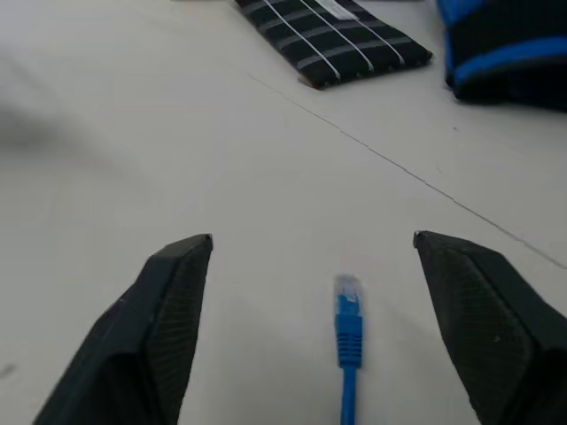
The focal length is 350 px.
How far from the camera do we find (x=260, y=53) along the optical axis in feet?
1.115

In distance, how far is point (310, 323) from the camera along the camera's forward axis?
149 mm

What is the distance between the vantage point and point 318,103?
0.286 metres

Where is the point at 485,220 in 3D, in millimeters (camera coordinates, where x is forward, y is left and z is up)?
(209, -124, -5)

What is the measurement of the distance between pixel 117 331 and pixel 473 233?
0.199 metres

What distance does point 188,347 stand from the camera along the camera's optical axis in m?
0.077

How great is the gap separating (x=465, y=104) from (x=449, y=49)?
8.1 centimetres

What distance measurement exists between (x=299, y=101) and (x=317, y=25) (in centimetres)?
13.2

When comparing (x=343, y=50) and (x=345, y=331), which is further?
(x=343, y=50)

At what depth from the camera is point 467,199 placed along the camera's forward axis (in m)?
0.219

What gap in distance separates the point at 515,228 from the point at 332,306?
0.426 ft

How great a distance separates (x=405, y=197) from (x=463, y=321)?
0.152 meters

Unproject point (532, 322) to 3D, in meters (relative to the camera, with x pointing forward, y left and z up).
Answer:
(0.059, -0.043, -0.019)

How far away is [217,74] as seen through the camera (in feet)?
1.015

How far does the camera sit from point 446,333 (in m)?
0.083

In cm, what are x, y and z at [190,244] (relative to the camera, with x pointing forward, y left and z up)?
(9.0, 2.3, -0.8)

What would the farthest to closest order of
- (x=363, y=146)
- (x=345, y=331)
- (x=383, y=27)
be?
(x=383, y=27) → (x=363, y=146) → (x=345, y=331)

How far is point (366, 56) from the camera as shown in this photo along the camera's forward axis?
1.060 feet

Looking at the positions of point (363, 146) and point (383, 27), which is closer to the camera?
point (363, 146)

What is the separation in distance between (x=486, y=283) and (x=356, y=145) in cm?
19.4

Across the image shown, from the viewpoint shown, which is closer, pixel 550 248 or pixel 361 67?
pixel 550 248

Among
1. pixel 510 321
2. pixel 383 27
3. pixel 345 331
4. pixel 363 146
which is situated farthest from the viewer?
pixel 383 27

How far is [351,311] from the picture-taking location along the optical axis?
155mm
